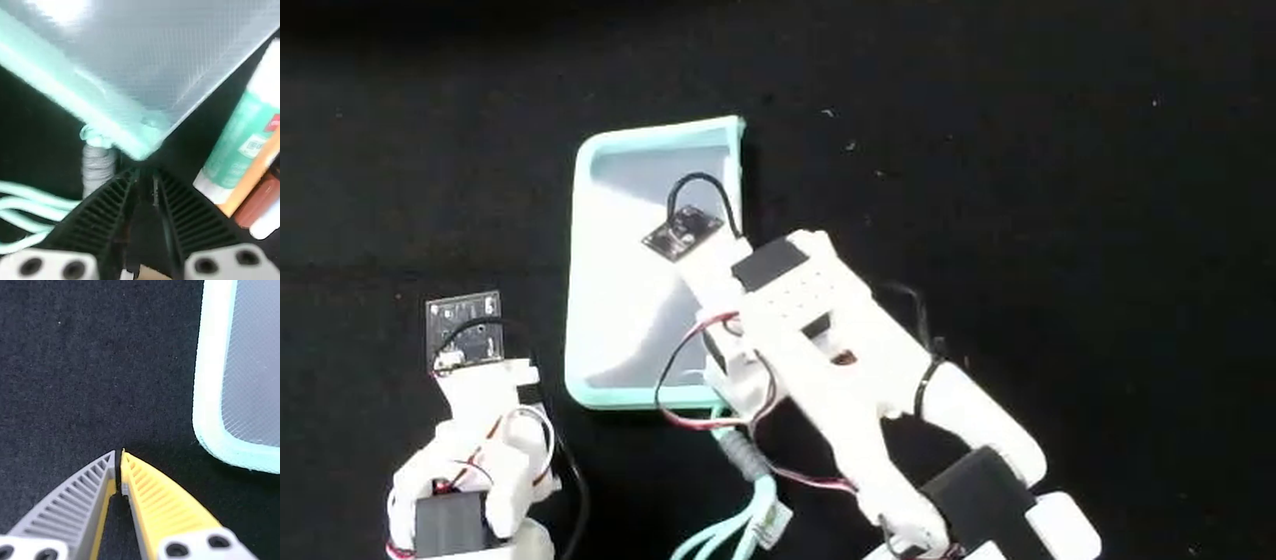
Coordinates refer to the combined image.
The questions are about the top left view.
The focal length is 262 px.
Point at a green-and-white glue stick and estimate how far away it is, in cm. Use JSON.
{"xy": [243, 137], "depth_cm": 11.0}
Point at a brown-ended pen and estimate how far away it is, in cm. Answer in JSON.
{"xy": [260, 204], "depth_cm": 13.7}
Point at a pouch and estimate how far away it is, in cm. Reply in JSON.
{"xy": [173, 58], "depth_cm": 11.0}
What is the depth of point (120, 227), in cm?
9.7
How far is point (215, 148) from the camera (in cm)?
12.4
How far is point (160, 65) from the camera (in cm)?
11.2
